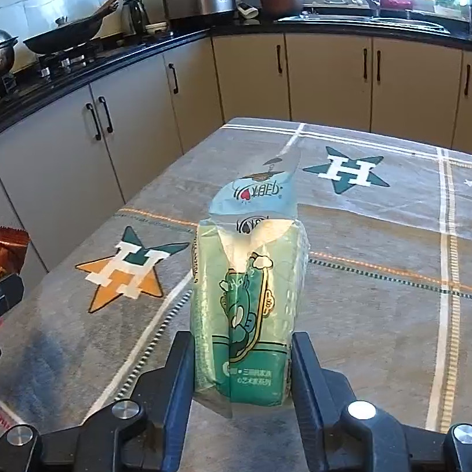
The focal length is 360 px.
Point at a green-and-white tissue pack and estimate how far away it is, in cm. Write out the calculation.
Pixel: (252, 244)
Edges: (193, 279), (302, 283)
Span in the image = √((302 − 193)² + (283 − 279)²) = 109 px
Physical span ≈ 3.8 cm
Distance from the camera = focal length × physical span ÷ span in the image = 360 × 3.8 ÷ 109 = 12.6 cm
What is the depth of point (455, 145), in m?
1.245
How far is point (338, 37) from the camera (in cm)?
121.0
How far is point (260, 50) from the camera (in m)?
1.387
